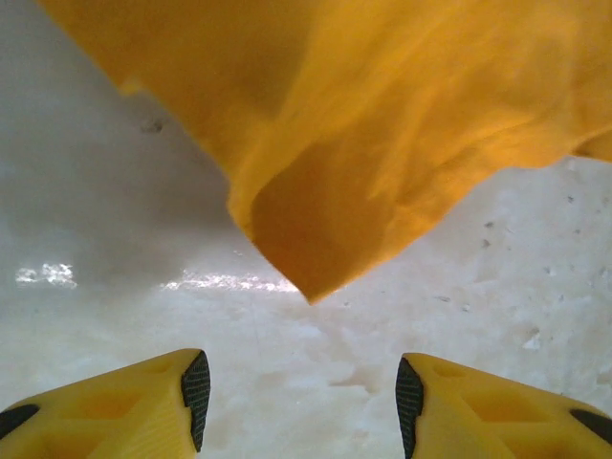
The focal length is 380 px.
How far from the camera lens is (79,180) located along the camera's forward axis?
0.10 metres

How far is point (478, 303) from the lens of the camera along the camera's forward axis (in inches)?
7.01

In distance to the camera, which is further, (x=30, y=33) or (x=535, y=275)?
(x=535, y=275)

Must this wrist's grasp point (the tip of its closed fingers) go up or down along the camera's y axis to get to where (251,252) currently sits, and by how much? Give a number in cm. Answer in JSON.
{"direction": "up", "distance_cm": 2.8}

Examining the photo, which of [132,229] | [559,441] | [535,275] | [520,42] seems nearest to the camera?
[559,441]

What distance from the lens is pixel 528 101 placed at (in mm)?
136

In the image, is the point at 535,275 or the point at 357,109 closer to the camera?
the point at 357,109

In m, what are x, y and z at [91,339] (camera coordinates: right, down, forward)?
(-0.064, 0.033, 0.115)

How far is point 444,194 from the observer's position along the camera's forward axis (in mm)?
142

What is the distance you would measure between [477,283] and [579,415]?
0.12 metres

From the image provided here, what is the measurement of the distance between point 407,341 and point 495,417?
9.7 centimetres

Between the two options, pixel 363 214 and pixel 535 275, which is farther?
pixel 535 275

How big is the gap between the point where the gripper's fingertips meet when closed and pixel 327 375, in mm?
68

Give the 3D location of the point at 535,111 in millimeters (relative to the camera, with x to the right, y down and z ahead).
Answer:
(87, -45, 138)

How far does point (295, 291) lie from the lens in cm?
13.7

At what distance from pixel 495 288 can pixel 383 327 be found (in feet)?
0.21

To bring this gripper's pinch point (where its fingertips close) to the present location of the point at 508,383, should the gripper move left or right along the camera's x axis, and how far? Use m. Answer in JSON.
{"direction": "right", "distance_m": 0.040}

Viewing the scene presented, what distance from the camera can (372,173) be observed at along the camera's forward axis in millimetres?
124

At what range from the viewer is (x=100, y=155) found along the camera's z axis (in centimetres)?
10.0

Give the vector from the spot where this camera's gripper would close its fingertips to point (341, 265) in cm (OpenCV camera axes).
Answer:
(1.3, -2.4, 2.9)

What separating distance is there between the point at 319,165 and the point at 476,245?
0.298 ft

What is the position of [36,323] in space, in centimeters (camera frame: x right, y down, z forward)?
(-7.6, 2.6, 10.8)

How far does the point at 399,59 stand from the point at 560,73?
7.4cm

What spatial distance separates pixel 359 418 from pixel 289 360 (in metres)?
0.05

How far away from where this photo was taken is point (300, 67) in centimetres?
9.7

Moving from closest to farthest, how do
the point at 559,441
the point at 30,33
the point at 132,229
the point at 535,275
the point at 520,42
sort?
the point at 559,441 < the point at 30,33 < the point at 132,229 < the point at 520,42 < the point at 535,275

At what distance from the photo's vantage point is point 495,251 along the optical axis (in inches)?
6.74
